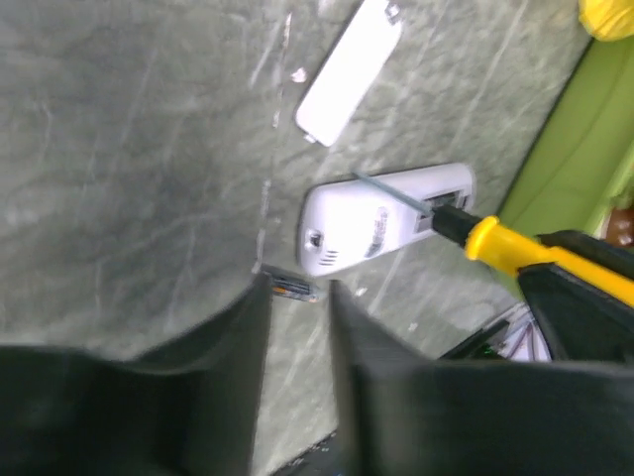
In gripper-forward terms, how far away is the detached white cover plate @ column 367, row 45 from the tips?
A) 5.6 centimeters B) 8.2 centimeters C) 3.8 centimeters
B) 8.2 centimeters
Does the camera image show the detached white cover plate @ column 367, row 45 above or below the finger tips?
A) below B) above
B) above
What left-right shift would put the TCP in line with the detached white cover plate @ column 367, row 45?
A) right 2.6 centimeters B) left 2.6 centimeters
A) right 2.6 centimeters
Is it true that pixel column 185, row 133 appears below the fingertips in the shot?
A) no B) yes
A) no
